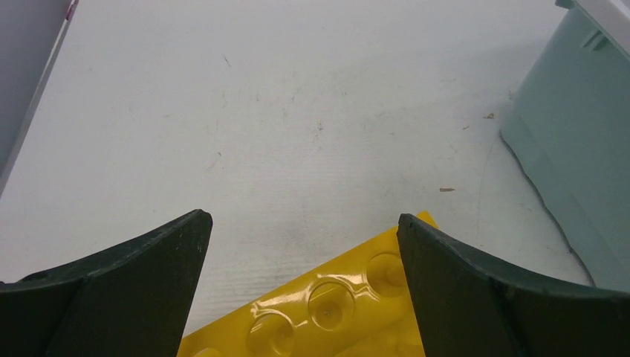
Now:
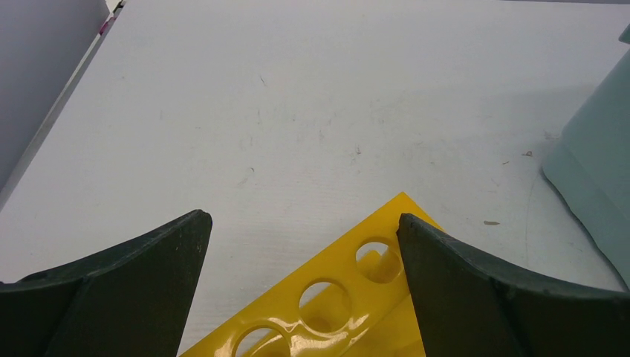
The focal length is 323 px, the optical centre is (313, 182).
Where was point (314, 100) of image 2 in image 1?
[278, 77]
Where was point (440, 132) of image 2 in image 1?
[402, 101]
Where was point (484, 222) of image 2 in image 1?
[440, 189]
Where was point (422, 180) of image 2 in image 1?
[382, 152]
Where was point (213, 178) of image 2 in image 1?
[183, 166]
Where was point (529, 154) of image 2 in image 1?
[490, 116]
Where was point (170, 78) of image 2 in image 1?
[136, 66]
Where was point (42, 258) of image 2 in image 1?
[37, 252]
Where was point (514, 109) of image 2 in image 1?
[479, 69]
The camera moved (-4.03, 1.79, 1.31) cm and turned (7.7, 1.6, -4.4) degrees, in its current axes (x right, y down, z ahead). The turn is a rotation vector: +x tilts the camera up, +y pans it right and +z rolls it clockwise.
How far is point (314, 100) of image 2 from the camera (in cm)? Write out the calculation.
In image 1: (278, 77)
Lens distortion: small
Corrected for the turn = (278, 77) rotated by (-7.7, -1.6, 4.4) degrees = (276, 120)
Parallax in x = 276 - 314 = -38 px
Pixels from centre = 276 - 313 = -37 px
Depth = (focal length · move right - pixels from centre · move ahead) / parallax = (323 · (-4.03) - (-37) · 1.31) / (-38) = (-1301.69 - (-48.47)) / (-38) = -1253.22 / (-38) = 33.0 cm
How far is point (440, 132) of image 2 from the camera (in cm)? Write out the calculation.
In image 1: (402, 101)
Lens distortion: small
Corrected for the turn = (402, 101) rotated by (-7.7, -1.6, 4.4) degrees = (395, 153)
Parallax in x = 395 - 440 = -45 px
Pixels from centre = 395 - 313 = 82 px
Depth = (focal length · move right - pixels from centre · move ahead) / parallax = (323 · (-4.03) - 82 · 1.31) / (-45) = (-1301.69 - 107.42) / (-45) = -1409.11 / (-45) = 31.3 cm
